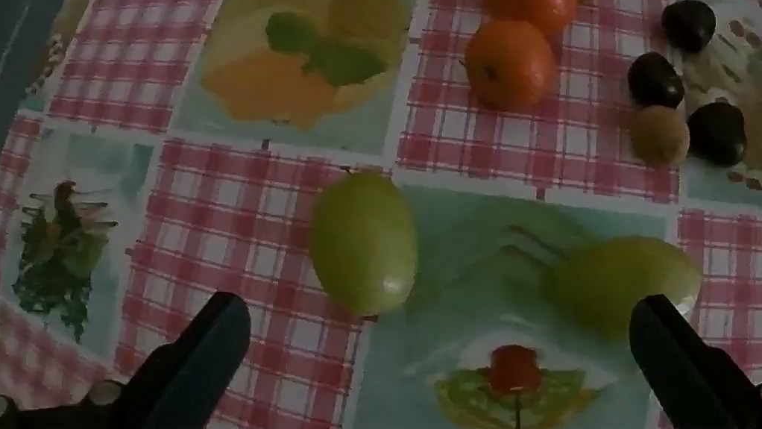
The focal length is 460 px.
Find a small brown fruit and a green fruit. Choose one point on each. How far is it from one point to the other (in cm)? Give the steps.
Small brown fruit: at (657, 128), depth ≈ 16.8 cm
Green fruit: at (363, 229), depth ≈ 15.0 cm
Offset in the image plane ≈ 11.8 cm
Depth offset = 16.8 - 15.0 = 1.8 cm
Straight-line distance = √(offset in the image plane² + depth offset²) = √(11.8² + 1.8²) = 11.9 cm
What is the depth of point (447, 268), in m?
0.178
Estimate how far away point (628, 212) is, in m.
0.179
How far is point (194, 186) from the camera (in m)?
0.198
